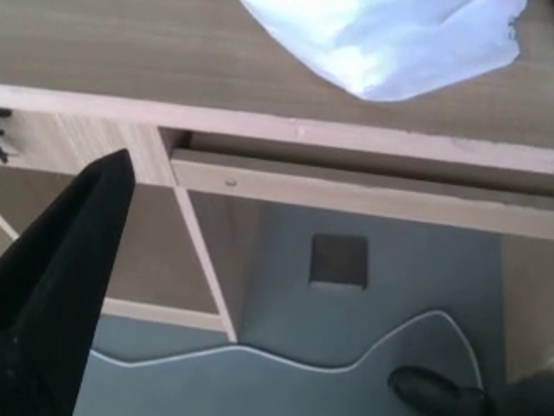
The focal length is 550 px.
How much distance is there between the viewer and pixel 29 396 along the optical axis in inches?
3.43

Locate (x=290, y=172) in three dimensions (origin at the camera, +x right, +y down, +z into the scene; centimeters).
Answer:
(1.4, -3.1, 50.4)

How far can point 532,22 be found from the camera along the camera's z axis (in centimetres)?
45.7

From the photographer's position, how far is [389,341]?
1017 millimetres

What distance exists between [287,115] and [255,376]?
0.694 m

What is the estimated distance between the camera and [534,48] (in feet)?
1.451

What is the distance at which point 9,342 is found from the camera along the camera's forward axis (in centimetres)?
8.3

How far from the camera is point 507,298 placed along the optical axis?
1028mm

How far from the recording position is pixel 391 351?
1008 millimetres

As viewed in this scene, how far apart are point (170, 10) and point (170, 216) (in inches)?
23.38

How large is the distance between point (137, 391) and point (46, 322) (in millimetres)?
971

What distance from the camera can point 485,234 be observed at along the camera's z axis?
1126 mm

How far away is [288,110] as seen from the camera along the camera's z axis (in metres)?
0.411

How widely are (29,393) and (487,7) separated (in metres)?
0.394

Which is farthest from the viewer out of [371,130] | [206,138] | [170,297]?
[170,297]

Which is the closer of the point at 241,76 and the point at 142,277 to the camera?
the point at 241,76

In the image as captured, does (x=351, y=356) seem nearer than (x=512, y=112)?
No

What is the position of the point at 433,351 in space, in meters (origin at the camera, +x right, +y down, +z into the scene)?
(0.284, 0.258, 1.003)

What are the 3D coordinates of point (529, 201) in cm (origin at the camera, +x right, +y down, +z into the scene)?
(22.1, -0.5, 47.9)

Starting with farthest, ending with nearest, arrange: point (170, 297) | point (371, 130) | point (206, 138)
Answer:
point (170, 297) → point (206, 138) → point (371, 130)

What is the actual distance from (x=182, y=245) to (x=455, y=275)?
0.524 m

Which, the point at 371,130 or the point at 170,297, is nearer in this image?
the point at 371,130

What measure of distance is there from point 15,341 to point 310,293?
3.291 ft
